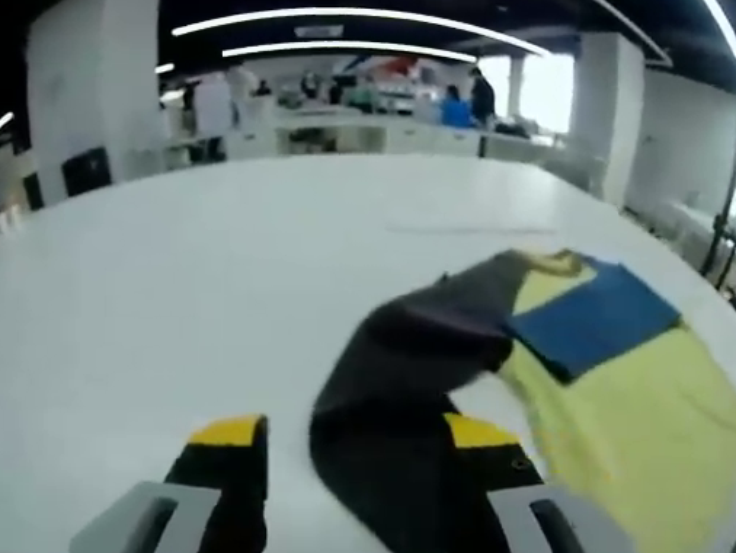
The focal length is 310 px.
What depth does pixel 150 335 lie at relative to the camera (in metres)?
0.24

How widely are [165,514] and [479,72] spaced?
543.8cm

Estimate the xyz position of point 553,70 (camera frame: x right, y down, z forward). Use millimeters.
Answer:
(3212, -3539, 3679)

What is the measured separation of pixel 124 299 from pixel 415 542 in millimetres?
371

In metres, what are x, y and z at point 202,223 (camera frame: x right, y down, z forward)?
(-0.272, -0.091, 0.456)

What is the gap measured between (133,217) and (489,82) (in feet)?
16.12

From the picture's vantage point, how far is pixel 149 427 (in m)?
0.16

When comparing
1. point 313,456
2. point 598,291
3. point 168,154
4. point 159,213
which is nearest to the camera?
point 313,456

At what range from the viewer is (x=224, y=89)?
1706mm

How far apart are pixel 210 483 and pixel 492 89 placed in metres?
5.10

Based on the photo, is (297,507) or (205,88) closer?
(297,507)

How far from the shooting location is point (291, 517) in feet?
0.42

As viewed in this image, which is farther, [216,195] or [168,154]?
[168,154]

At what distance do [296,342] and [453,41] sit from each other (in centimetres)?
682.7

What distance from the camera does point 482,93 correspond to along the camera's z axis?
3889mm

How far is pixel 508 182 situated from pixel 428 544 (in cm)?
82.5

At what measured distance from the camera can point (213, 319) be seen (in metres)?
0.26

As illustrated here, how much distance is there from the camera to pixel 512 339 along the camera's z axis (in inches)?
9.72

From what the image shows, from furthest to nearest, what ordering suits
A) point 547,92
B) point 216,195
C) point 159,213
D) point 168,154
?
point 547,92
point 168,154
point 216,195
point 159,213

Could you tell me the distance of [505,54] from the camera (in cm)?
446.7

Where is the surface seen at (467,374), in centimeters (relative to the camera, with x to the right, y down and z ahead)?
(7.8, 7.5, 22.1)

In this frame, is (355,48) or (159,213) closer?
(159,213)

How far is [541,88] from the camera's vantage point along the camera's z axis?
13.474 ft
